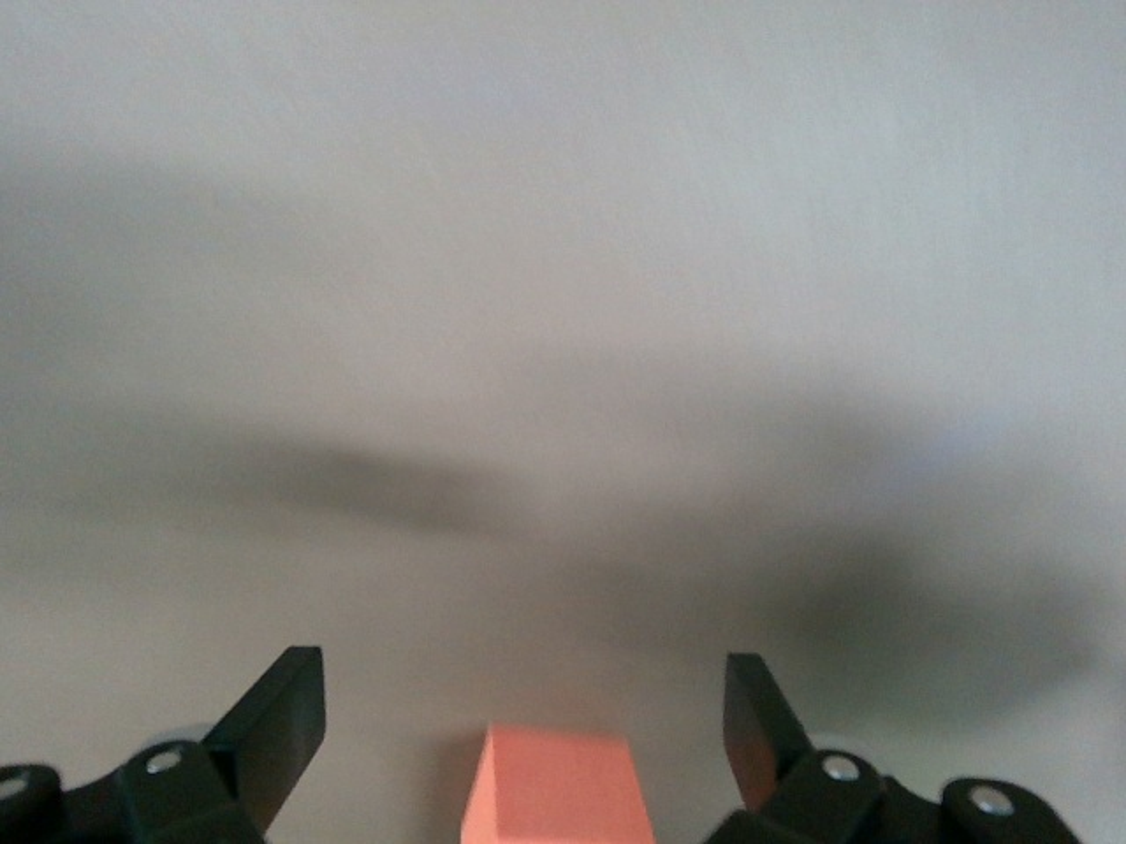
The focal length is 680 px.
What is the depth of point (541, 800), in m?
0.257
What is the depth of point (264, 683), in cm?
13.1
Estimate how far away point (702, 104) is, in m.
0.214
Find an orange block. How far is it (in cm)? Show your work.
Position in the image: (546, 786)
Edge pixels: (474, 785), (637, 785)
Span in pixels = 637 - 474 = 163 px
True span ≈ 6.7 cm
Distance from the camera = focal length · true span / span in pixels = 680 · 6.7 / 163 = 28.0 cm
